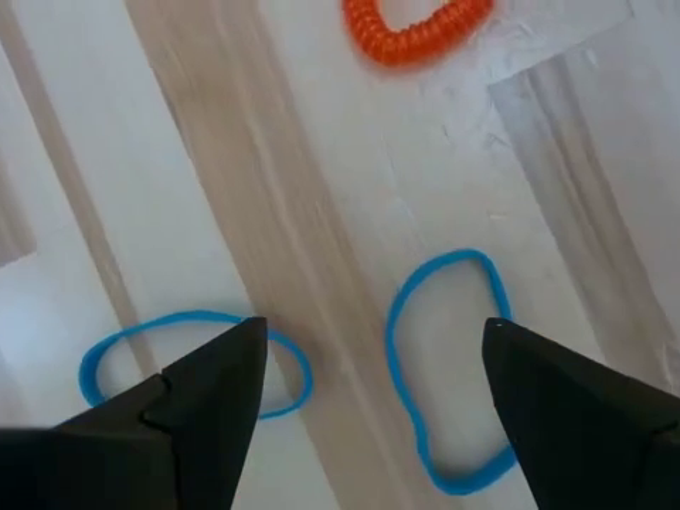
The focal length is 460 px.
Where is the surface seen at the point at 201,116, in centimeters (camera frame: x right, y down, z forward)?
(-4.3, -4.3, 14.1)

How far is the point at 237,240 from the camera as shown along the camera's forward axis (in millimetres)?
141

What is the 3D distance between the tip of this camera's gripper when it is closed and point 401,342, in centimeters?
2.9

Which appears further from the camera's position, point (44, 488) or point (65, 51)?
point (65, 51)

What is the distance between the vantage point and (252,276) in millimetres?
141

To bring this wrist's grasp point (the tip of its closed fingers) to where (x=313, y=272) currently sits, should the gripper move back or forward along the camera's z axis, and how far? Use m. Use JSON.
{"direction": "forward", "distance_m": 0.029}

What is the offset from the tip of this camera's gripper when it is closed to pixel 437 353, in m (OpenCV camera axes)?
(0.020, 0.010, 0.026)

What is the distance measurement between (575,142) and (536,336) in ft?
0.216

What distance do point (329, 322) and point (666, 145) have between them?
0.106 meters

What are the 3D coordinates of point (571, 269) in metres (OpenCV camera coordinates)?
(0.065, 0.004, 0.130)

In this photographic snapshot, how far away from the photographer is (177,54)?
0.462 ft

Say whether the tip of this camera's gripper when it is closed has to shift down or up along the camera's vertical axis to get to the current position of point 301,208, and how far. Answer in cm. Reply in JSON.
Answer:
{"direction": "up", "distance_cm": 3.3}

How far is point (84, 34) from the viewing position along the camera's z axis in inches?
5.66

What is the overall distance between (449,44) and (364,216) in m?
0.054

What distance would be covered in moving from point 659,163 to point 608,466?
9.7 centimetres

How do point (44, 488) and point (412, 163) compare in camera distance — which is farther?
point (412, 163)

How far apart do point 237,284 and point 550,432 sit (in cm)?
9.5

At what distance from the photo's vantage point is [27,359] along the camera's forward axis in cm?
15.0

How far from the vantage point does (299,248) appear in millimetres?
139

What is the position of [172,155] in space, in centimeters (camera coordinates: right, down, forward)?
(-5.2, -3.1, 14.2)

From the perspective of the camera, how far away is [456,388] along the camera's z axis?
0.442 ft

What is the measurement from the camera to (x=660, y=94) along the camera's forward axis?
0.414 feet

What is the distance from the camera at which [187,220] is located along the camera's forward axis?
14.2 centimetres

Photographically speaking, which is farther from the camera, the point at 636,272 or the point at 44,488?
the point at 636,272

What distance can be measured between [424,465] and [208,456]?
8.6 centimetres
